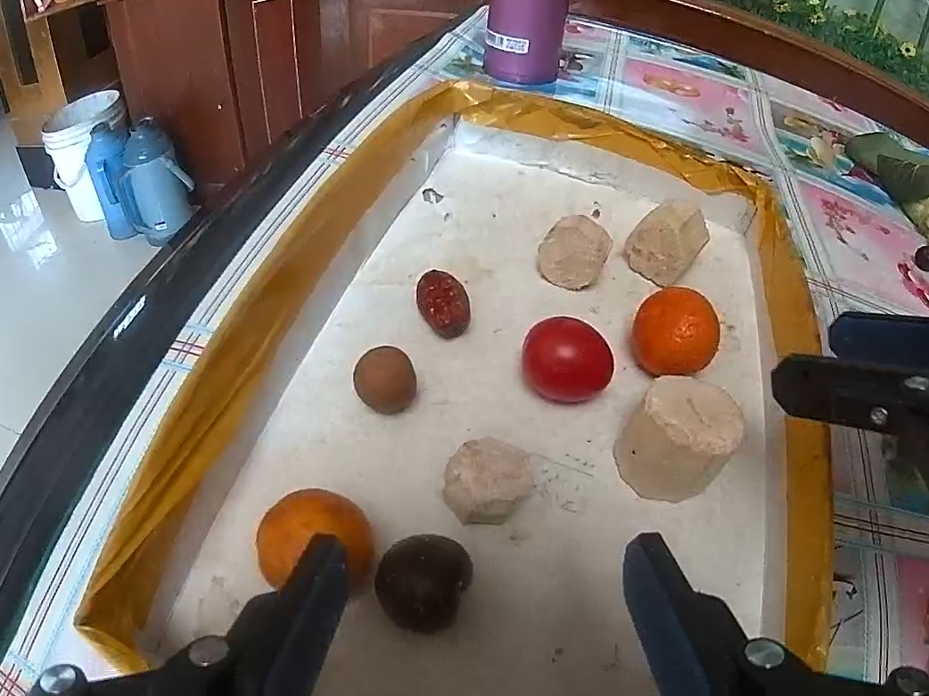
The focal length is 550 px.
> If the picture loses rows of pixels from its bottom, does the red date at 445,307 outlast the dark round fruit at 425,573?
yes
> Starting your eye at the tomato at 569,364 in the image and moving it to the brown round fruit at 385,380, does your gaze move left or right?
left
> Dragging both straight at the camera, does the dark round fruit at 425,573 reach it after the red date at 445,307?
no
